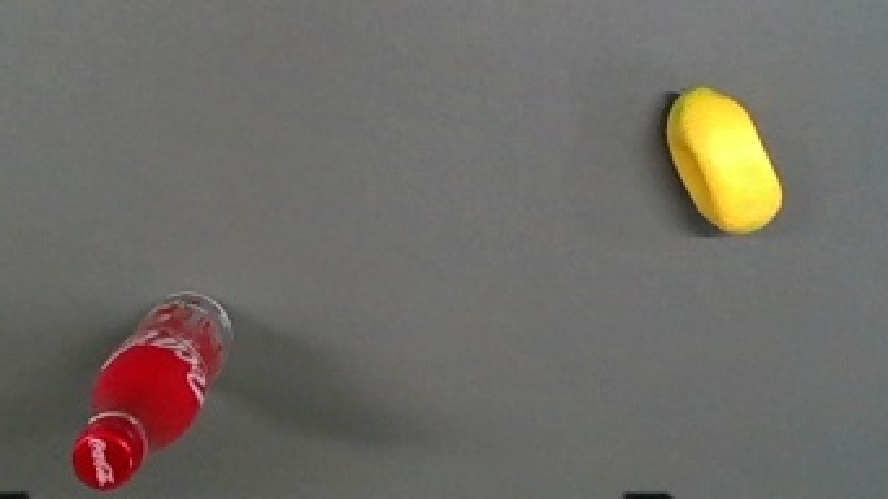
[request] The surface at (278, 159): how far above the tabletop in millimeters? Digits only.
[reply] 0
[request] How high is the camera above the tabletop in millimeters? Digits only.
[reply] 592
